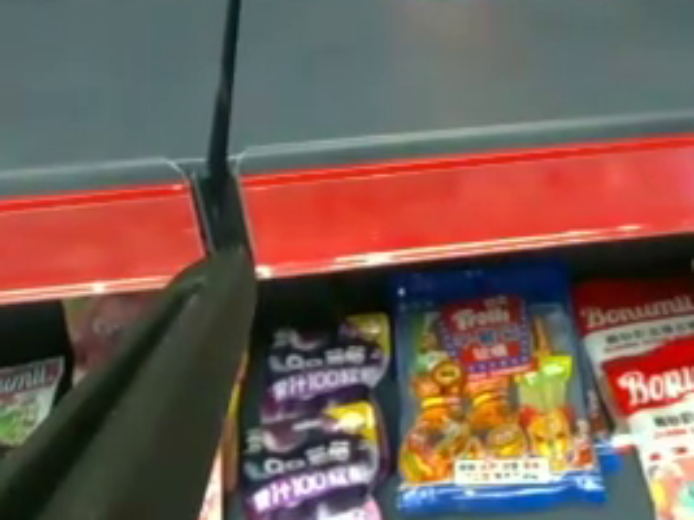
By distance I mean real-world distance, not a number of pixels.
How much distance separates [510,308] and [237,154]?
455 millimetres

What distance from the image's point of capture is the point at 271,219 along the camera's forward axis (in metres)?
0.34

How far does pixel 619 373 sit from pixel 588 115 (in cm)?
40.7

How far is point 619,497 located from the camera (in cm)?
64.2

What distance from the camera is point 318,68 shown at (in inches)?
14.96

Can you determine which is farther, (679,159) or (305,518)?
(305,518)

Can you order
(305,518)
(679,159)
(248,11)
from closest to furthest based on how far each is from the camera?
(679,159)
(248,11)
(305,518)

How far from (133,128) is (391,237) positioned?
113mm

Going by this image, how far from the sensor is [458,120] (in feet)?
1.11

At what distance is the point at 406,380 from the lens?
0.72m

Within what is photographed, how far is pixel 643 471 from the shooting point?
0.65 metres

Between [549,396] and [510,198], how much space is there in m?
0.39

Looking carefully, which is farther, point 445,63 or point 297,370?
point 297,370

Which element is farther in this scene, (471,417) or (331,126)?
(471,417)

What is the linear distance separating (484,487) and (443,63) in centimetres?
38.4

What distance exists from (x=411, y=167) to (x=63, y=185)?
0.13 metres

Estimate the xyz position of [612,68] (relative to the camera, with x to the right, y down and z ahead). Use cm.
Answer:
(11.3, -8.2, 35.1)

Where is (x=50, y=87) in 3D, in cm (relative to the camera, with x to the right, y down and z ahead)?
(-12.2, -7.2, 39.8)

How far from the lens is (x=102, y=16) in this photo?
43.8 cm

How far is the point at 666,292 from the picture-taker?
75.2 centimetres

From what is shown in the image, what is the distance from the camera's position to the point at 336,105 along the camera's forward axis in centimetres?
35.6

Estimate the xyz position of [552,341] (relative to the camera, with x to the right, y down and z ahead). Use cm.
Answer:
(18.0, 7.3, 71.9)

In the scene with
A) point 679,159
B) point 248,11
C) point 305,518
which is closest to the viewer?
point 679,159
